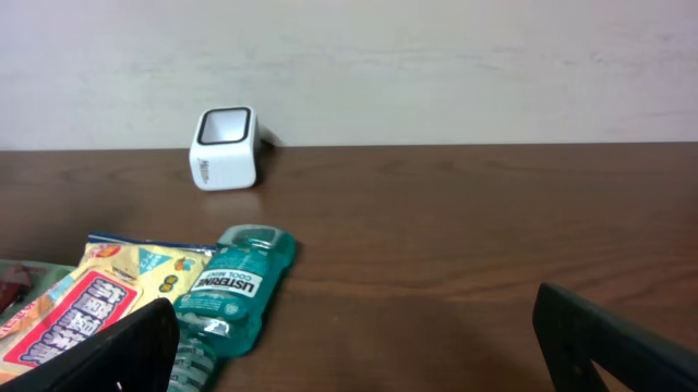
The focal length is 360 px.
Tell me if the snack bag at (127, 276) is further right than the fingers.
(A) No
(B) Yes
Answer:
(A) No
Along the approach direction, how far is the snack bag at (127, 276) past the fingertips?
(A) 17.7 cm
(B) 9.2 cm
Answer:
(A) 17.7 cm
